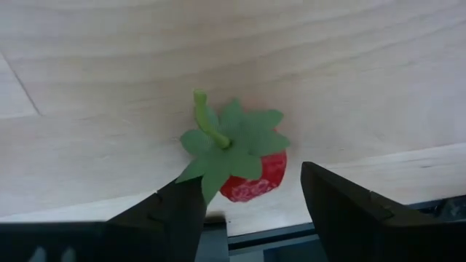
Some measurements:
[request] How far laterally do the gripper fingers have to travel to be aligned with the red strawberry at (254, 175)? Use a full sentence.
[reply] Compared with the fingertips, the red strawberry at (254, 175) sits off to the side by 4 mm to the left.
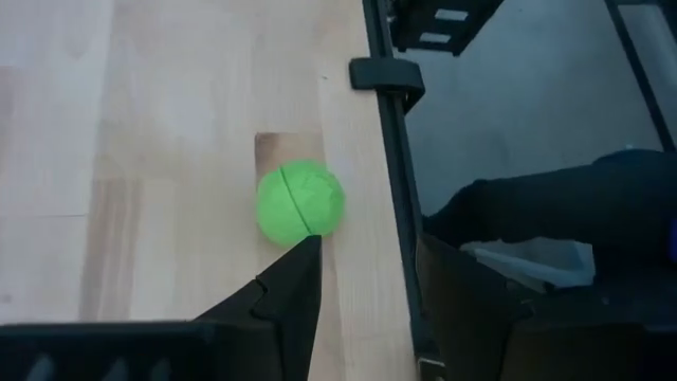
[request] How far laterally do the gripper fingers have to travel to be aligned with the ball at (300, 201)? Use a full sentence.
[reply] Compared with the fingertips, the ball at (300, 201) sits off to the side by 32 mm to the left.
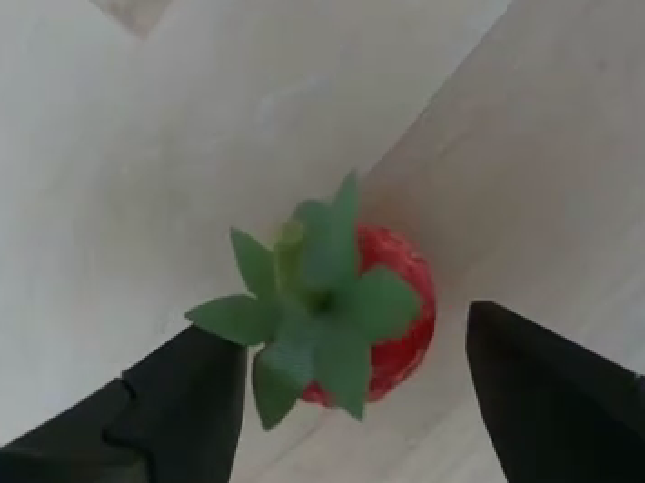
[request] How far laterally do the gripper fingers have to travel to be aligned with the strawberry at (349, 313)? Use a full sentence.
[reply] Compared with the fingertips, the strawberry at (349, 313) sits off to the side by 3 mm to the left.
